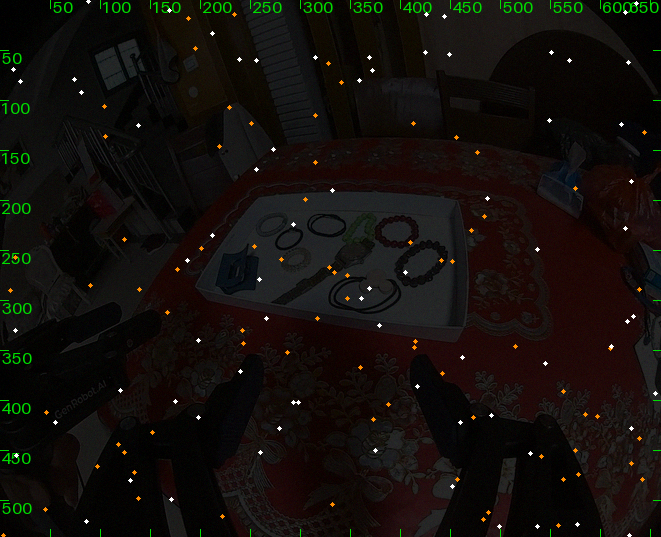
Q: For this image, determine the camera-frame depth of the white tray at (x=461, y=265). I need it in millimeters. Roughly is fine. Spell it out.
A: Two hundred sixty-eight millimetres
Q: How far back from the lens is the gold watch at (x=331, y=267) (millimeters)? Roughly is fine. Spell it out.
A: Three hundred twenty-six millimetres
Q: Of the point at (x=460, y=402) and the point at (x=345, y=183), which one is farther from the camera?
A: The point at (x=345, y=183)
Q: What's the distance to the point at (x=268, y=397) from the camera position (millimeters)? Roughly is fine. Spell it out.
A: Two hundred forty-three millimetres
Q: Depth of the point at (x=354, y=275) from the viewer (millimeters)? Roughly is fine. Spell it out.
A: Three hundred thirteen millimetres
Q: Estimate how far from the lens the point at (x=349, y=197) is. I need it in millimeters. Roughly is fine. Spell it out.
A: Three hundred seventy-eight millimetres
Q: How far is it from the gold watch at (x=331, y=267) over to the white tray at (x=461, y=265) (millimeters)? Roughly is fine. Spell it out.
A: One hundred sixty-two millimetres
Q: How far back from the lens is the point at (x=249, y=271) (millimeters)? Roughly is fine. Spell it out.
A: Three hundred thirty-nine millimetres
